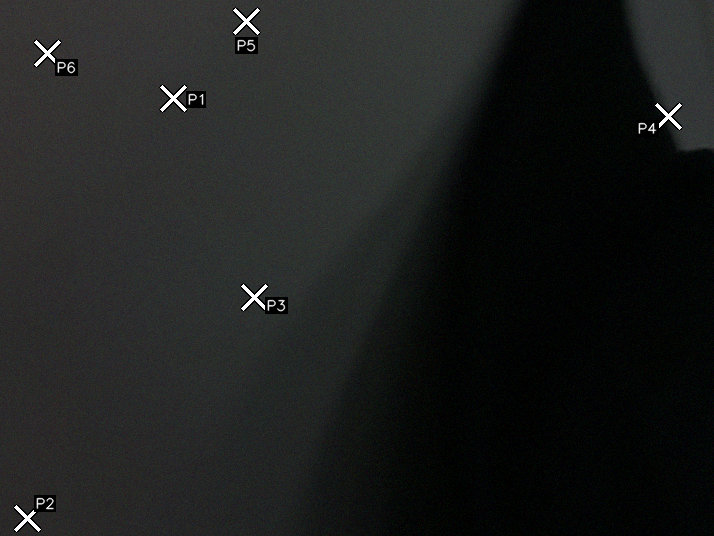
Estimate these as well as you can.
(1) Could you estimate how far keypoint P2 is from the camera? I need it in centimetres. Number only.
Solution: 12.8
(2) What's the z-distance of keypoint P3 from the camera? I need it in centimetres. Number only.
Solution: 16.0
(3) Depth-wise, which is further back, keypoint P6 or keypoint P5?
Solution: keypoint P5
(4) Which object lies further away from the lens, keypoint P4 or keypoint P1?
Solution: keypoint P4
